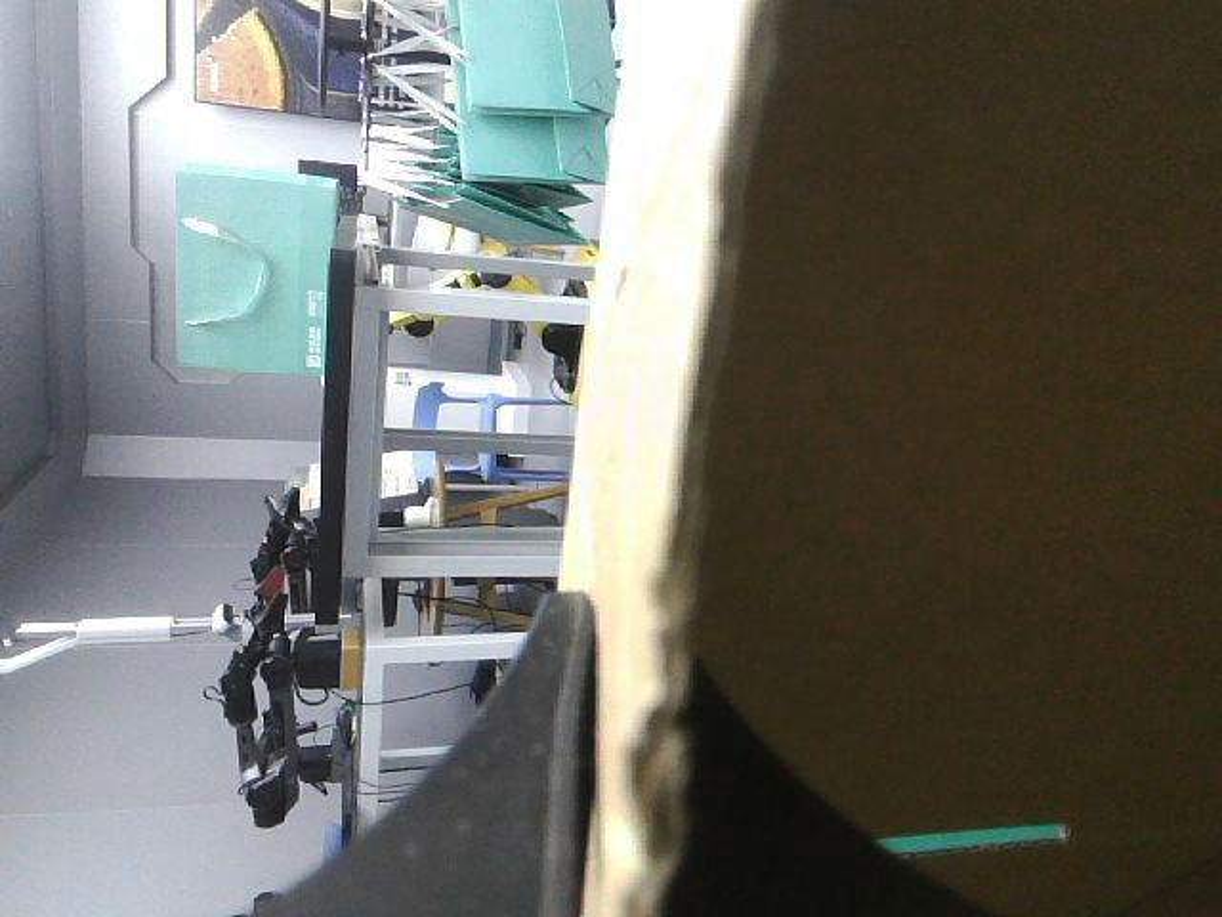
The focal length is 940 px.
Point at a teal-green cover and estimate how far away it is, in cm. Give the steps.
Location: (252, 228)
Edge pixels: (242, 368), (259, 171)
Apparent size = sqrt((259 - 242)**2 + (368 - 171)**2) = 198 px
True size ~ 49.3 cm
Depth = focal length * true size / apparent size = 940 * 49.3 / 198 = 234.1 cm
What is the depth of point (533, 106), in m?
2.111
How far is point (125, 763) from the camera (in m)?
3.918
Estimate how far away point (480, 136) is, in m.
2.115
